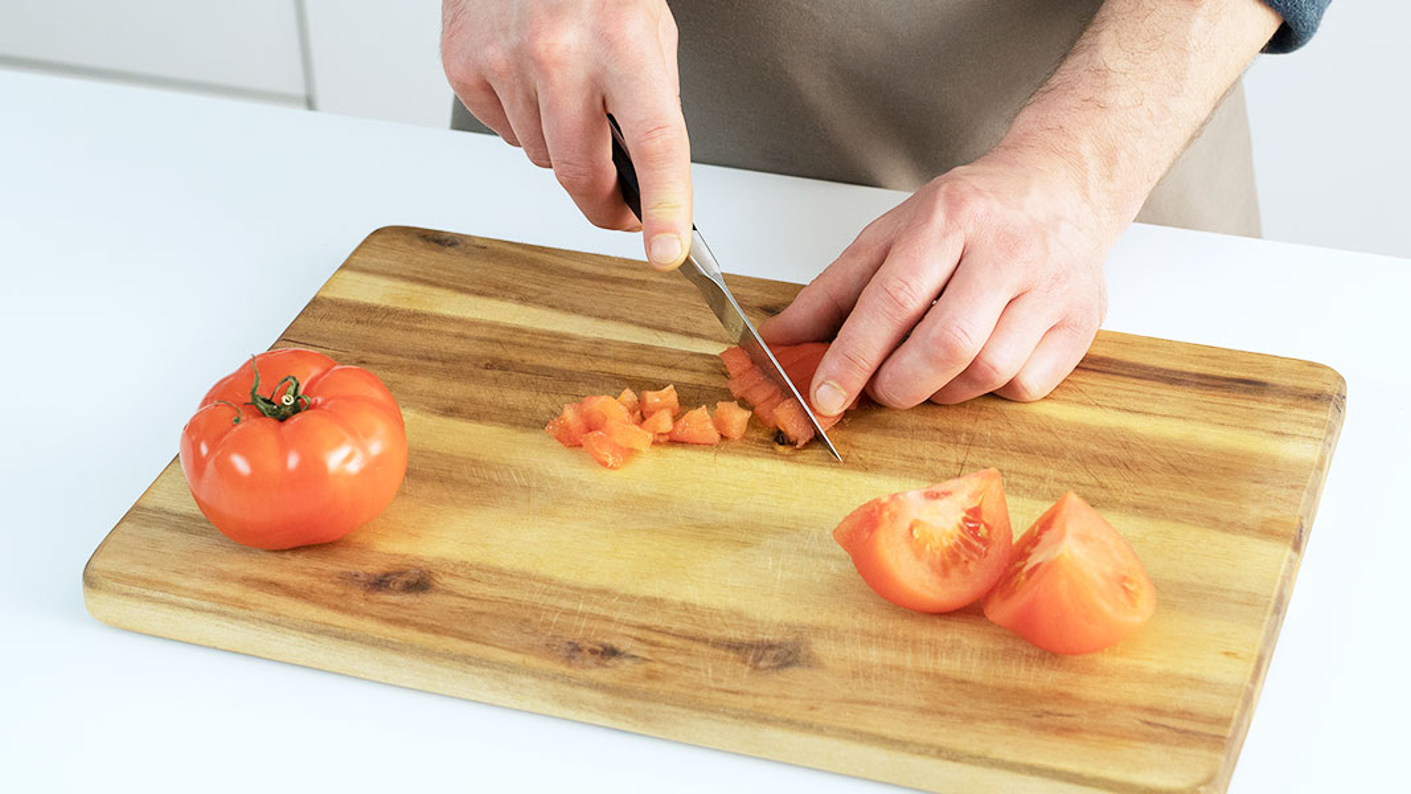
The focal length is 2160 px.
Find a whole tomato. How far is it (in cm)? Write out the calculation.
Position in the image: (294, 450)
Endpoints: (184, 469), (403, 430)
Span in the image = sqrt((403 - 184)^2 + (469 - 430)^2) = 222 px
Actual span ≈ 8.3 cm
Distance from the camera = focal length * actual span / span in the image = 2160 * 8.3 / 222 = 80.8 cm
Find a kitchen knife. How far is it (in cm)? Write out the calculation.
Position in the image: (716, 290)
Endpoints: (608, 118), (840, 459)
Span in the image = sqrt((840 - 608)^2 + (459 - 118)^2) = 412 px
Actual span ≈ 17.1 cm
Distance from the camera = focal length * actual span / span in the image = 2160 * 17.1 / 412 = 89.7 cm
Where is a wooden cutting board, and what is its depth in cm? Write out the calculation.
Position in the image: (753, 541)
Endpoints: (151, 490), (1286, 584)
Span in the image = sqrt((1286 - 151)^2 + (584 - 490)^2) = 1139 px
Actual span ≈ 43.2 cm
Distance from the camera = focal length * actual span / span in the image = 2160 * 43.2 / 1139 = 81.9 cm
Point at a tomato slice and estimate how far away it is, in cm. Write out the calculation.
Position in the image: (931, 543)
Endpoints: (853, 560), (1008, 526)
Span in the image = sqrt((1008 - 853)^2 + (560 - 526)^2) = 159 px
Actual span ≈ 5.8 cm
Distance from the camera = focal length * actual span / span in the image = 2160 * 5.8 / 159 = 78.8 cm
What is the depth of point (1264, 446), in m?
0.880
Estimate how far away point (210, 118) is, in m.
1.159
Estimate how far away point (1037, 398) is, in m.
0.909
